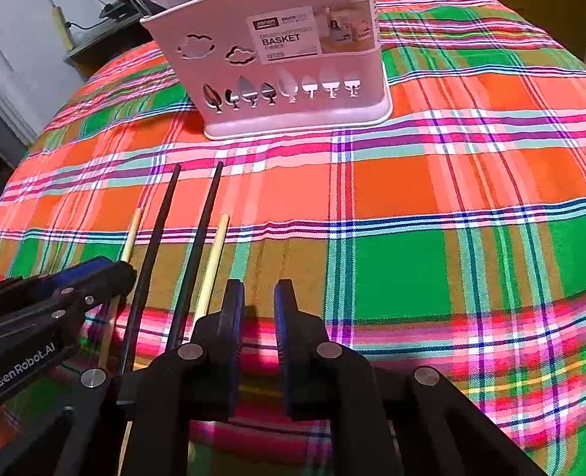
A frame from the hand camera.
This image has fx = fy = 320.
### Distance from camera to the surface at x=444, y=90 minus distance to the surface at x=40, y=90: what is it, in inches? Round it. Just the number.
-27

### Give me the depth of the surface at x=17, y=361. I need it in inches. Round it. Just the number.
3

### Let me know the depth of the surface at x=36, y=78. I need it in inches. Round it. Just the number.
33

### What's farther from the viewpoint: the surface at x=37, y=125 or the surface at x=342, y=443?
surface at x=37, y=125

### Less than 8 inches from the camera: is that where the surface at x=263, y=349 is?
Yes.

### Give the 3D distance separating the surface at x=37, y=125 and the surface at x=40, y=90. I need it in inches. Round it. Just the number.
6

